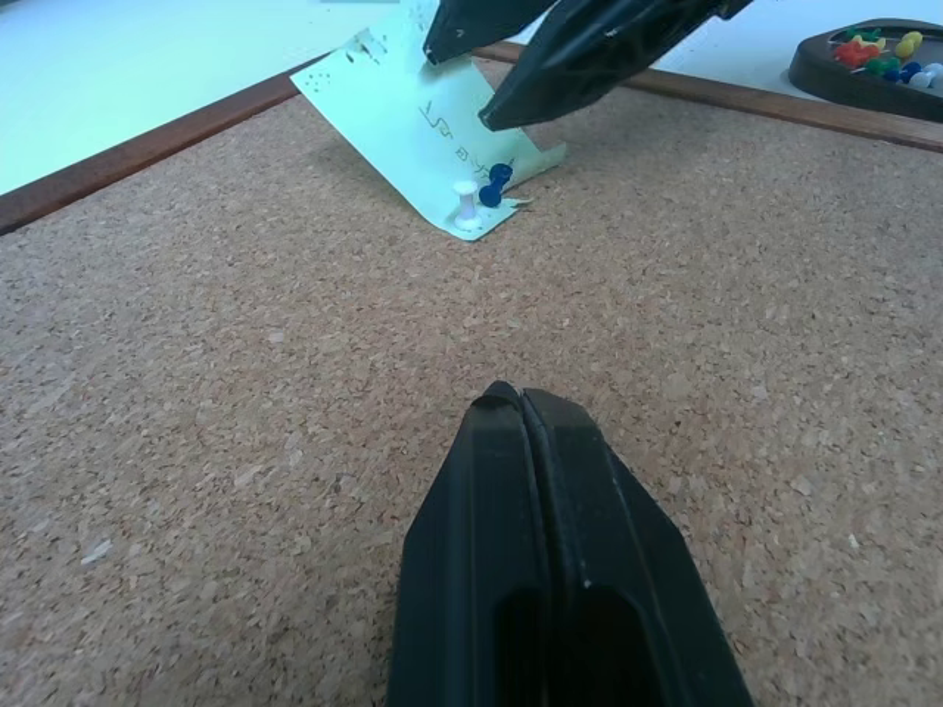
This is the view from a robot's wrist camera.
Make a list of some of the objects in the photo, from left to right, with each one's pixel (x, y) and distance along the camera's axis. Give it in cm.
- cork board: [236, 371]; 12.1 cm
- light green paper: [417, 122]; 17.1 cm
- white push pin: [467, 218]; 16.0 cm
- blue push pin: [500, 174]; 16.9 cm
- black tray: [814, 68]; 25.3 cm
- red push pin: [853, 55]; 25.7 cm
- green push pin: [877, 65]; 25.0 cm
- yellow push pin: [905, 49]; 26.7 cm

